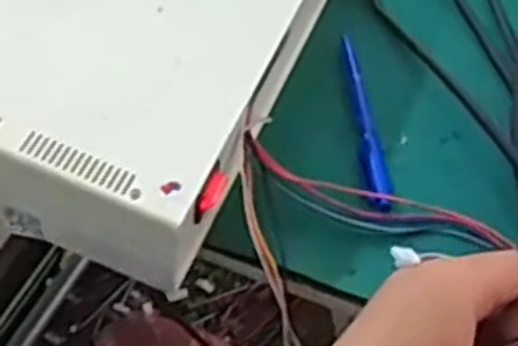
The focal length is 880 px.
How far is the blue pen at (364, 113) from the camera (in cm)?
52.8
